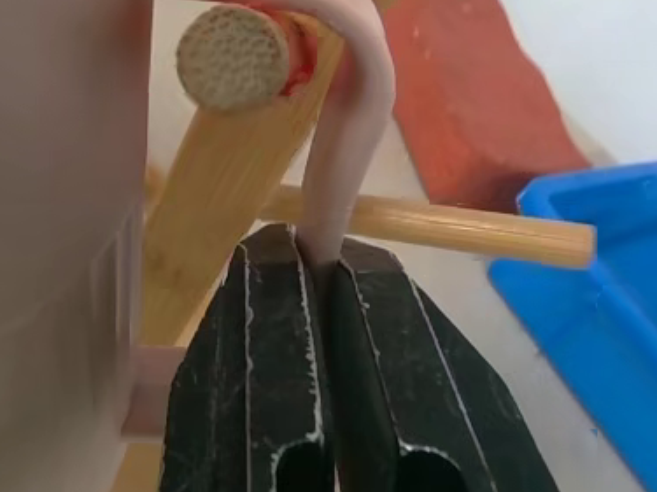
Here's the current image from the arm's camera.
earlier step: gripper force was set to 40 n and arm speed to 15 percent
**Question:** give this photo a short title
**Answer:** gripper holding a pale curved handle

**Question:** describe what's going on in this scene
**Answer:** black gripper fingers are closed around a pale, curved piece that looks like a handle. wooden pieces lie behind it, including a round stick, and there's a reddish object and a blue plastic container on a light surface.

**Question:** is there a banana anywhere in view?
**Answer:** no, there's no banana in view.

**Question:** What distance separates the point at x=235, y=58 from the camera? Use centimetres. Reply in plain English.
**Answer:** The distance from the camera to the point at x=235, y=58 is 7.1 cm.

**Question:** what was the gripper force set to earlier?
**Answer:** the gripper force was set to 40 n.

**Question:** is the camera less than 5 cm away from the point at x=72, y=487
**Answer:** No

